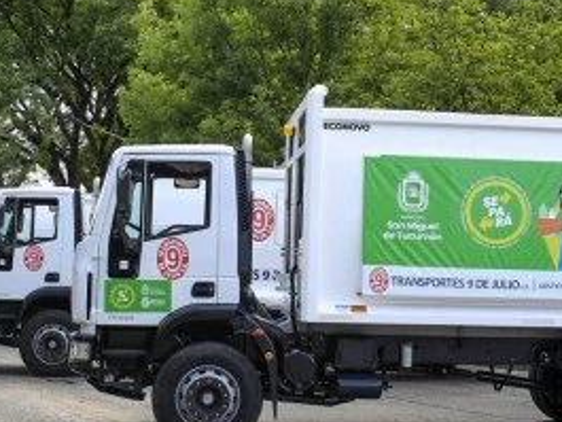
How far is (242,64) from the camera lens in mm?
25967

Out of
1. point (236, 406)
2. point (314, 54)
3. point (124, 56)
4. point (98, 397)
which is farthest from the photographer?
point (124, 56)

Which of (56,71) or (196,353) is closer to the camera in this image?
(196,353)

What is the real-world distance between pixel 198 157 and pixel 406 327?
2.35 meters

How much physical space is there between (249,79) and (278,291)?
42.5ft

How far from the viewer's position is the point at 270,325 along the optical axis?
11.4 metres

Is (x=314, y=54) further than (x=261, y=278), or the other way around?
(x=314, y=54)

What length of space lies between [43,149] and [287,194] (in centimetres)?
2847

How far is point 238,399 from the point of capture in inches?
434

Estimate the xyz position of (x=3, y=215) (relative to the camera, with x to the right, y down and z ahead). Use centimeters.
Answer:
(-426, 6, 2037)

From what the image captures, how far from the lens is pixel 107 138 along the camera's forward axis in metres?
39.0

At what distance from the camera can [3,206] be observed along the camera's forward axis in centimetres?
2040

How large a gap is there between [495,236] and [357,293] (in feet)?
4.24

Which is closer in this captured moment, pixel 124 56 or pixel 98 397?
pixel 98 397

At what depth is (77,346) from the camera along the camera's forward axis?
11.7 m

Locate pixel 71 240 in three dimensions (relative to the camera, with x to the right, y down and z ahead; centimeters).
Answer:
(-317, 45, 2002)

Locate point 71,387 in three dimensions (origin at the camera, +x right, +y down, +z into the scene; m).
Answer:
(-2.68, 2.25, 16.97)

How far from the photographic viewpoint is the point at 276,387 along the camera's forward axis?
11.3 metres

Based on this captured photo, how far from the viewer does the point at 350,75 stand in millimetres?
24275

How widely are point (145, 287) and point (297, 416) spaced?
2935mm

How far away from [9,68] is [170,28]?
873cm

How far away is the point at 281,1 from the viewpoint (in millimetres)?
25330

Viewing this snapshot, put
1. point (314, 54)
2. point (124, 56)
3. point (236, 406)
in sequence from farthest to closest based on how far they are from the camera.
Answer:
point (124, 56) → point (314, 54) → point (236, 406)
